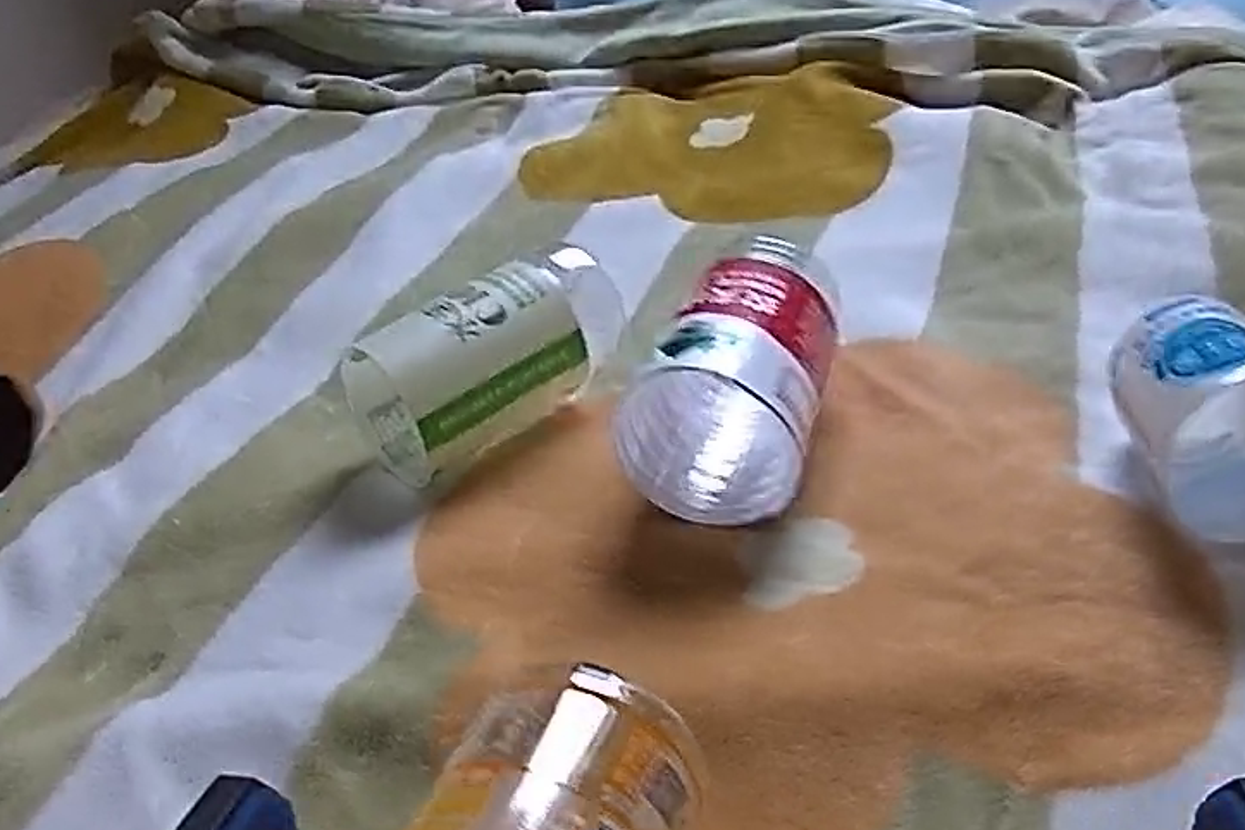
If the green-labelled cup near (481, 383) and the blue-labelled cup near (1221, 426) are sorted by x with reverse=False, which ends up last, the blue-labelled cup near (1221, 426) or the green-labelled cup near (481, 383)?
the blue-labelled cup
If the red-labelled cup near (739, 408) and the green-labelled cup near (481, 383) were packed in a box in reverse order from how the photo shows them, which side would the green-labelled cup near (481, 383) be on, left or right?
right
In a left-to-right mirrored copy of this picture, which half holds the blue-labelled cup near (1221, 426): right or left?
left
